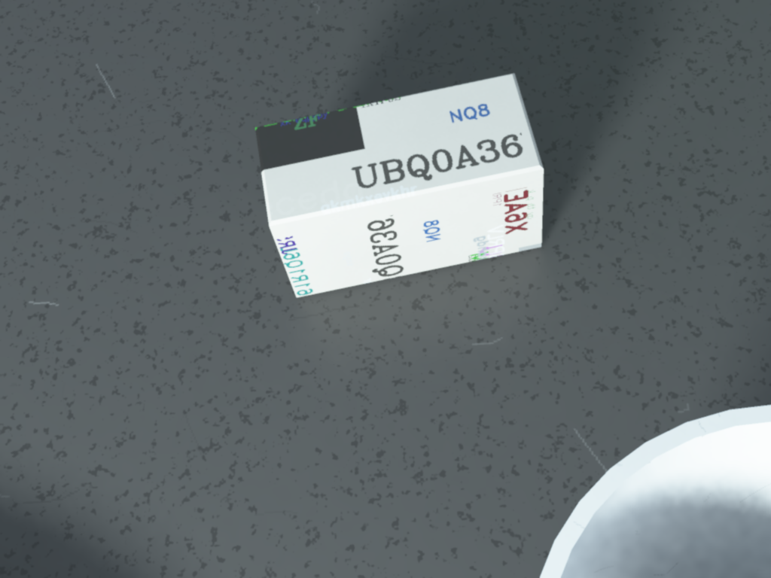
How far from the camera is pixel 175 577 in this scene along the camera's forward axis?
10.75 inches

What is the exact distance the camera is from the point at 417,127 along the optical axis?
11.13 inches

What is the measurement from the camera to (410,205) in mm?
277

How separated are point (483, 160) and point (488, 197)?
0.01m

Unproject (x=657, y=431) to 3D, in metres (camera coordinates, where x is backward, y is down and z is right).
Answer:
(-0.277, 0.036, 0.069)

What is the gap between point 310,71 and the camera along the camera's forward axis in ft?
1.14

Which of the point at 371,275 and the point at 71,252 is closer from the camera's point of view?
the point at 371,275

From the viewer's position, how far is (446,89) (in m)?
0.29

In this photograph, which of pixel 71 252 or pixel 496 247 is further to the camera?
pixel 71 252

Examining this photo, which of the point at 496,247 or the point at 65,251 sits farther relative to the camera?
the point at 65,251

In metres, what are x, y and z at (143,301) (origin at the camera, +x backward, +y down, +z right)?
(-0.313, 0.004, -0.069)

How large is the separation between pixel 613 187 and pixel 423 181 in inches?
2.70

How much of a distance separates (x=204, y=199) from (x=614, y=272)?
12.2cm

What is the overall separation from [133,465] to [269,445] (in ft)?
0.12

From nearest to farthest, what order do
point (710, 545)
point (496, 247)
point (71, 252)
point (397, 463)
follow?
point (710, 545) < point (397, 463) < point (496, 247) < point (71, 252)

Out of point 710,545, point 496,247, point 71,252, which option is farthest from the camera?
point 71,252

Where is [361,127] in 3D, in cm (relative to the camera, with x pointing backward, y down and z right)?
(-28.5, -4.2, -0.6)

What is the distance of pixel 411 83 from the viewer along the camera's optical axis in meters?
0.34

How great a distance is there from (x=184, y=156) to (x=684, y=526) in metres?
0.20

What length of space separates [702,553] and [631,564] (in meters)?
0.02

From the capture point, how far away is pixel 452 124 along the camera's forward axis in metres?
0.28

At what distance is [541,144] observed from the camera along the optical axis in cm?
32.4

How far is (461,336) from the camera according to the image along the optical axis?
297mm
